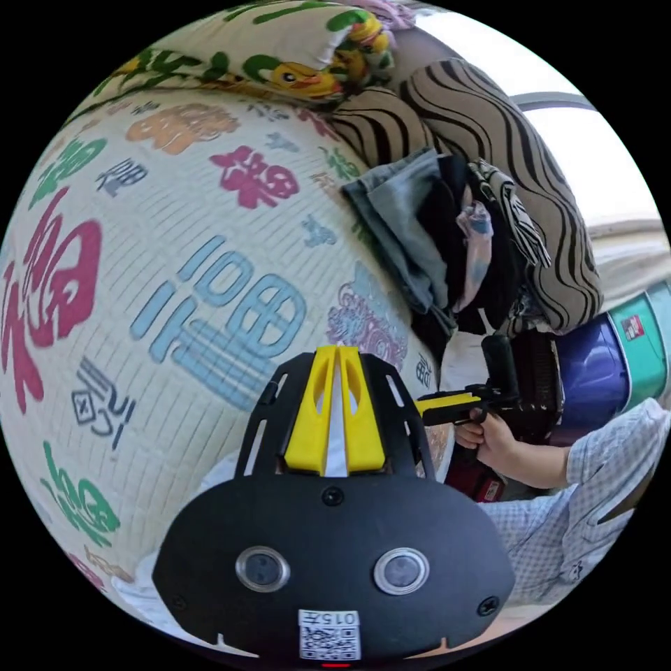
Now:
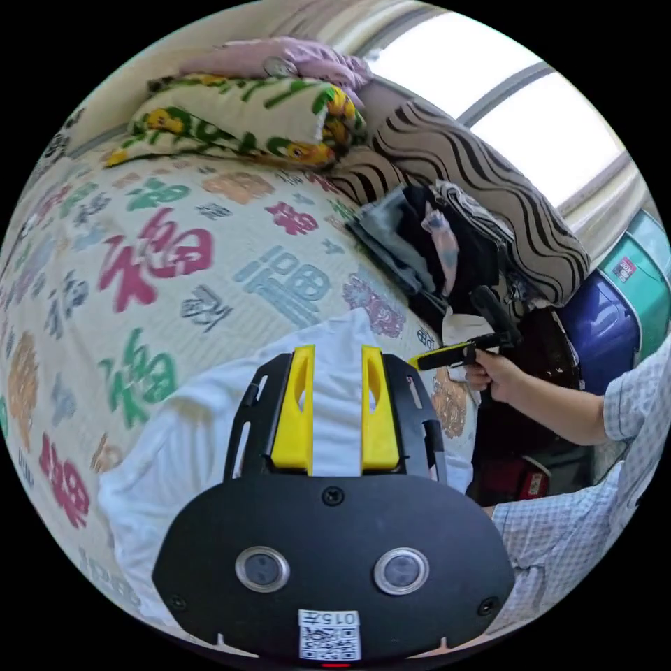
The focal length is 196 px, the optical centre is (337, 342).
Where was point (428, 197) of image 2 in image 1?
[469, 179]
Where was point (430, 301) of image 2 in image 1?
[438, 320]
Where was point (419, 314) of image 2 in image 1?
[421, 336]
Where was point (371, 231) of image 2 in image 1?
[382, 210]
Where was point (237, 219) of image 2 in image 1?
[153, 184]
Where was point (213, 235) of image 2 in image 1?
[103, 232]
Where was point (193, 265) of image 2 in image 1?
[70, 315]
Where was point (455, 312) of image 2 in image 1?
[459, 330]
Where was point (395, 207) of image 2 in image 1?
[421, 179]
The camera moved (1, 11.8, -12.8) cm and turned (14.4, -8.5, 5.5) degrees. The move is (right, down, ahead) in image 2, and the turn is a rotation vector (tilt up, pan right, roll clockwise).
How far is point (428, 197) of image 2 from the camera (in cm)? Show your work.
Same point in image 1: (469, 179)
Lens distortion: too large to triangulate
Estimated depth ≈ 36.5 cm
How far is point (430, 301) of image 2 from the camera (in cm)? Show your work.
Same point in image 1: (438, 320)
Lens distortion: too large to triangulate
Estimated depth ≈ 43.6 cm
